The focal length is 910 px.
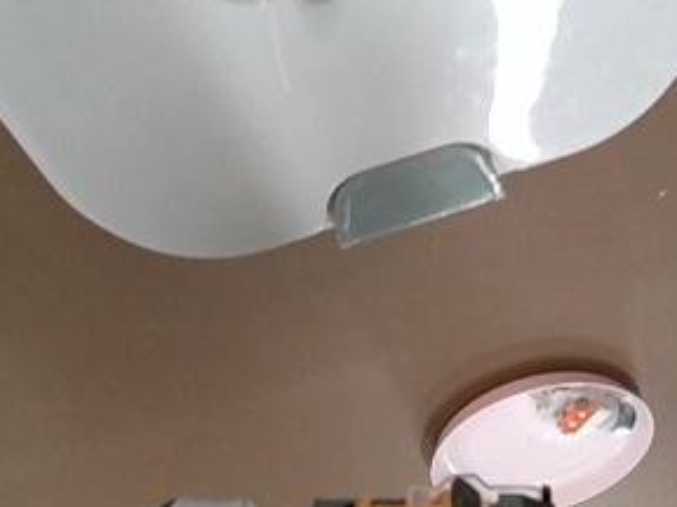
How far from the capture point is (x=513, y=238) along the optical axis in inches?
22.51

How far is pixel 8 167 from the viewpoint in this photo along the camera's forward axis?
0.493 meters

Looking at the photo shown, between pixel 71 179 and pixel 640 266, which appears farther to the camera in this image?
pixel 640 266

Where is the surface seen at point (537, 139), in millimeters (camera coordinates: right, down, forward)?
(71, -41, 322)

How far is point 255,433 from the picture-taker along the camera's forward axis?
2.226 ft

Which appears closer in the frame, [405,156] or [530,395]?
[405,156]

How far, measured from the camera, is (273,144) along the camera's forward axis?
312 millimetres

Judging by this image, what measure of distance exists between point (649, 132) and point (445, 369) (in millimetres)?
229

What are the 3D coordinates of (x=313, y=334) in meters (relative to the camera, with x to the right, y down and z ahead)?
(-0.015, 0.054, 0.612)

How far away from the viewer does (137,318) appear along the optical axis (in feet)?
1.907

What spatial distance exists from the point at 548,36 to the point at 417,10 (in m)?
0.046

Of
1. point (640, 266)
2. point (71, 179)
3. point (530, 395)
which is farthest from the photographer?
point (530, 395)

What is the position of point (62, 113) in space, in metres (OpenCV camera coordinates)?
(-0.087, -0.044, 0.297)

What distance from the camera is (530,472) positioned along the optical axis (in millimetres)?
743

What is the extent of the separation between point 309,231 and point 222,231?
0.104 feet

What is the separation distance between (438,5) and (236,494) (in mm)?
536

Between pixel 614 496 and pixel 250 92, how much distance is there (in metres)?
0.650

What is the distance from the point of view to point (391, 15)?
11.14 inches

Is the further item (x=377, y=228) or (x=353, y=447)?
(x=353, y=447)

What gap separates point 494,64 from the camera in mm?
298

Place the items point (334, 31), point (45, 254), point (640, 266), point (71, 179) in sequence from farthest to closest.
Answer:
point (640, 266) → point (45, 254) → point (71, 179) → point (334, 31)

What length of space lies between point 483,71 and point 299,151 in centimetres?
6.8

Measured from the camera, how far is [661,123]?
0.521m
